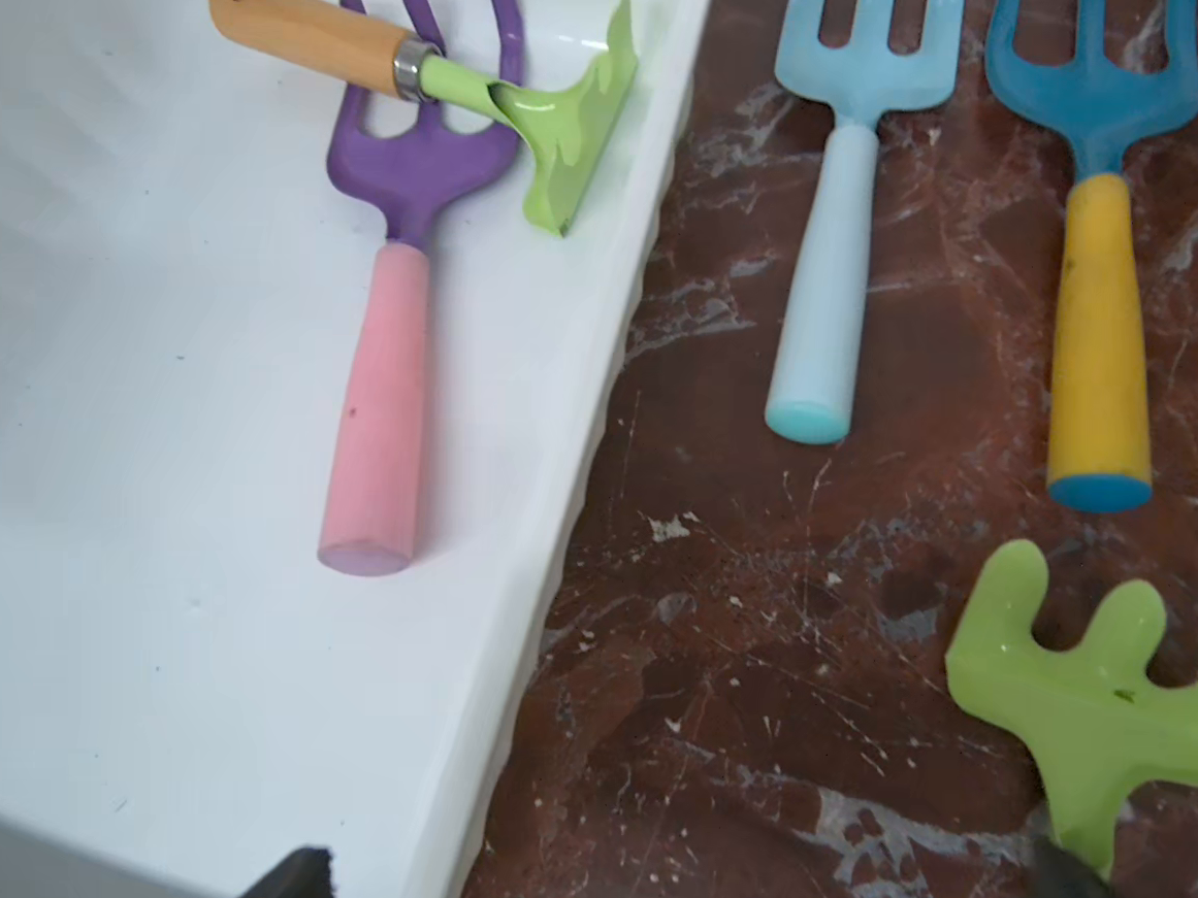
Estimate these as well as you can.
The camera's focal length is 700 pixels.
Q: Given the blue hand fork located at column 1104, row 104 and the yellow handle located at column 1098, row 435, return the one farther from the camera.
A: Farther: the blue hand fork
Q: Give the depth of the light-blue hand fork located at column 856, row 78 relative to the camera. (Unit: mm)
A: Roughly 252 mm from the viewpoint.
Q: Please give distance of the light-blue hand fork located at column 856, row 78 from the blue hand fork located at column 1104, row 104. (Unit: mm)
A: About 85 mm, straight-line.
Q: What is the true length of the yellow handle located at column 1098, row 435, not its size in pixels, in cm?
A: My estimate is 10.3 cm.
